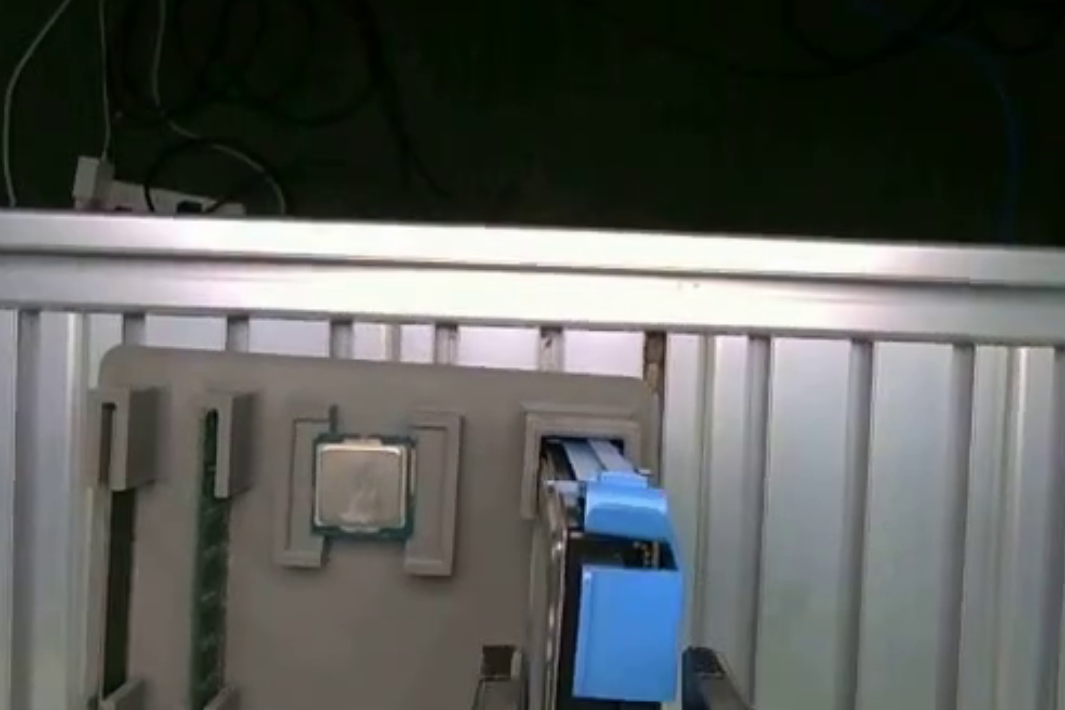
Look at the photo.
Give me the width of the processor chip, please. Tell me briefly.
Something like 4 centimetres.
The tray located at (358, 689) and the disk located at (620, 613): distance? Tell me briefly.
That's roughly 19 centimetres.
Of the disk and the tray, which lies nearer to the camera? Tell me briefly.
The disk is closer.
